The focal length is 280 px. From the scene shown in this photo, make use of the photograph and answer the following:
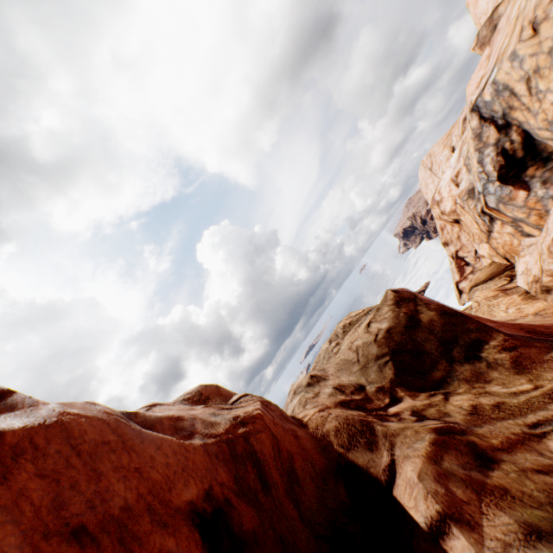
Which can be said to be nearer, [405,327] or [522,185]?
[405,327]

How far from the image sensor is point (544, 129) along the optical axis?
17.1 metres

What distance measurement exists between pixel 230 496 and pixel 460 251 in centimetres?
8004

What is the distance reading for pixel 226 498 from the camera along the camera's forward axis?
398 cm

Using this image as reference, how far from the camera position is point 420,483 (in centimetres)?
416

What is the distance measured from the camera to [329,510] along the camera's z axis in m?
4.87

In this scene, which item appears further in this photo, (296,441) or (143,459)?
(296,441)

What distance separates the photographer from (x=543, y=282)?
1823 centimetres

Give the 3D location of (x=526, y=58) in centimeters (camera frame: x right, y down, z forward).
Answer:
(1367, -1192, 1511)

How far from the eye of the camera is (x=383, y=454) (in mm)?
5395

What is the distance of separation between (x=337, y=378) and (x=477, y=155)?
71.7 ft

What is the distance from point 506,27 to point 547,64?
616 cm

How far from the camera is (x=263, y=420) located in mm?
6035

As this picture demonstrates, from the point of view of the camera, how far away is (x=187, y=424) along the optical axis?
5754 millimetres

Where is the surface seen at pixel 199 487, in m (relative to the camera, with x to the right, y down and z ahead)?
(-1.09, 2.98, 3.90)

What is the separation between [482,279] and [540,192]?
12827 mm

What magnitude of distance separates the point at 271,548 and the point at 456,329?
759cm

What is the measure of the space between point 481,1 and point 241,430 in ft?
179

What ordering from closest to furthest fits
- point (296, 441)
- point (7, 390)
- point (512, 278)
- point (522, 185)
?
point (7, 390) → point (296, 441) → point (522, 185) → point (512, 278)

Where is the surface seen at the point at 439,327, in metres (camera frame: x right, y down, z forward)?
(5.21, 1.62, 8.84)

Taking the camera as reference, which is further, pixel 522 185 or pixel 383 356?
pixel 522 185

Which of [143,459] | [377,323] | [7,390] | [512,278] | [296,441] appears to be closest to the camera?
[143,459]

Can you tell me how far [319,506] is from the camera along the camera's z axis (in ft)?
16.3
